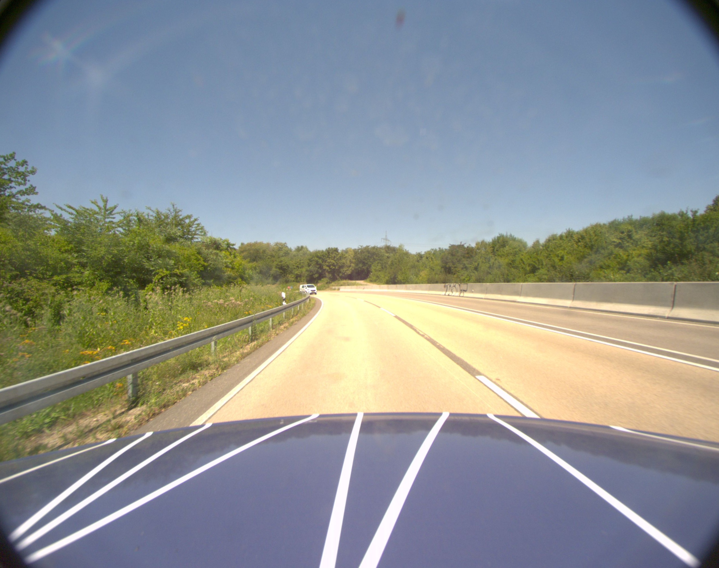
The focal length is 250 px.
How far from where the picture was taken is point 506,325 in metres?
8.70

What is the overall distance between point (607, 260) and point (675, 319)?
2770 cm

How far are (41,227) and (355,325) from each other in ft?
42.6

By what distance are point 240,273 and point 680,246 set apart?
4216 centimetres

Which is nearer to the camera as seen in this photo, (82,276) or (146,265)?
(82,276)

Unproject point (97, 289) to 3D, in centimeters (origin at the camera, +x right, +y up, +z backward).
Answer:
(-1144, -12, -1095)

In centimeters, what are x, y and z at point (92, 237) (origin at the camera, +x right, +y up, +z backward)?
(-1322, 242, -1243)

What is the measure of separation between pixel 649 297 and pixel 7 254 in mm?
22902

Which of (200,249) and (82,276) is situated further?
(200,249)

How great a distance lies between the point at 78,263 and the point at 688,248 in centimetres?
4145

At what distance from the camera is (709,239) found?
20.5 m

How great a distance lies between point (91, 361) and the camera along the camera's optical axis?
4730 mm

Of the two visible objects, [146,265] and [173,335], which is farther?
[146,265]

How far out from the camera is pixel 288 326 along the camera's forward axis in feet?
33.6

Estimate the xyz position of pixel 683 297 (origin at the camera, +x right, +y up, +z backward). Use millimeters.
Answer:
(9919, -337, -7775)

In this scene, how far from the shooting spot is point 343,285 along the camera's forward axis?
69.4 metres

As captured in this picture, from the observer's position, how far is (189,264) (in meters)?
18.3

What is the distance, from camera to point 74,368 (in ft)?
14.2

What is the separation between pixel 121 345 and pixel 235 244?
3260 centimetres

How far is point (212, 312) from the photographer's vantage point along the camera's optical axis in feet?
31.3

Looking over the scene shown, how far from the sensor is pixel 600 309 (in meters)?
10.2

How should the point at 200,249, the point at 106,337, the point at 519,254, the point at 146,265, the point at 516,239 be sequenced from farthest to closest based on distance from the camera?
the point at 516,239
the point at 519,254
the point at 200,249
the point at 146,265
the point at 106,337

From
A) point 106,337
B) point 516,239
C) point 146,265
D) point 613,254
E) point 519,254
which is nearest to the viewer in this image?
point 106,337
